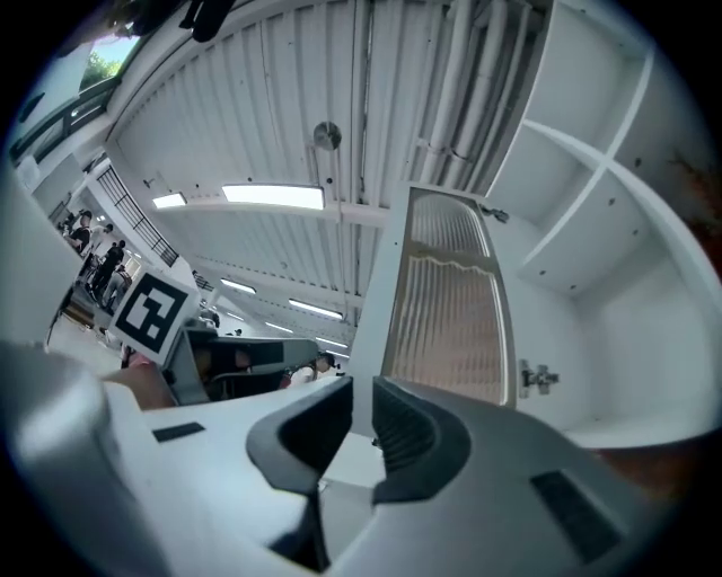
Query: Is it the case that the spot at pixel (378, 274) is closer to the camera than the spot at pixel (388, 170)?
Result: Yes
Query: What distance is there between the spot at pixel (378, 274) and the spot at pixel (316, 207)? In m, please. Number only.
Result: 1.37
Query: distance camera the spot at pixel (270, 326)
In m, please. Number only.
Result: 5.11
